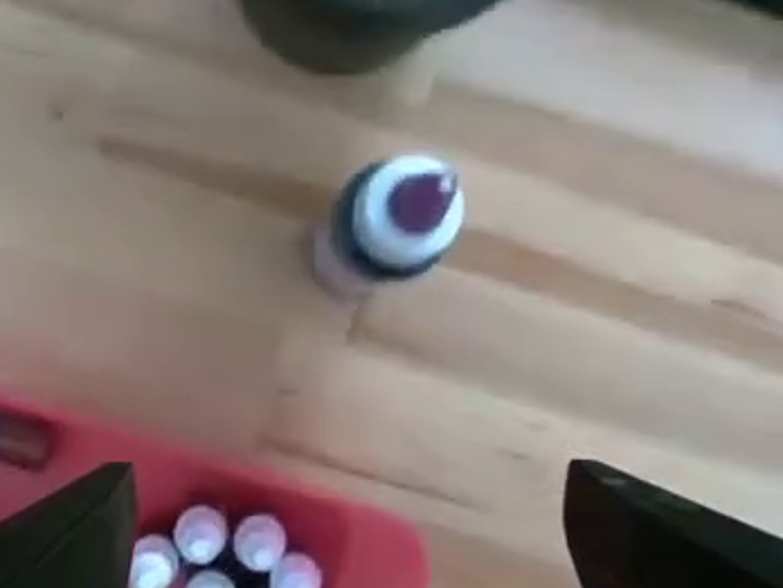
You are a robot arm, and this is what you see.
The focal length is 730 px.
1. Say the depth of the purple bottle at x=385, y=235. [mm] No need to be exact. Use a full sentence.
From the viewpoint of this photo, the purple bottle at x=385, y=235 is 193 mm away.
2. Could you tell me the side and height adjustment to line the gripper up with the purple bottle at x=385, y=235? [mm] No need to be exact. Use a full sentence.
Centering the claw on the purple bottle at x=385, y=235 means moving it 14 mm to the right and 20 mm up.
